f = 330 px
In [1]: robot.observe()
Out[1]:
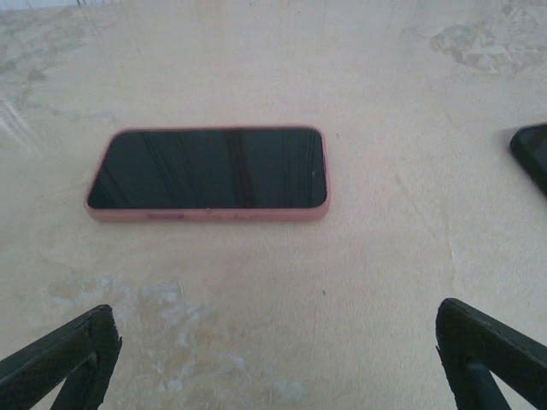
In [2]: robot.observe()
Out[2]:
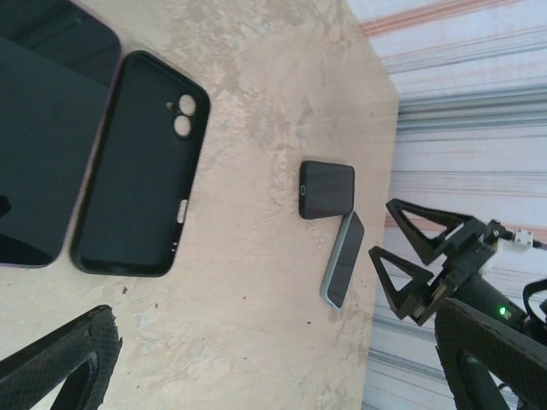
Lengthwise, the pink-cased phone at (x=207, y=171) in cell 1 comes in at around 14.8cm.
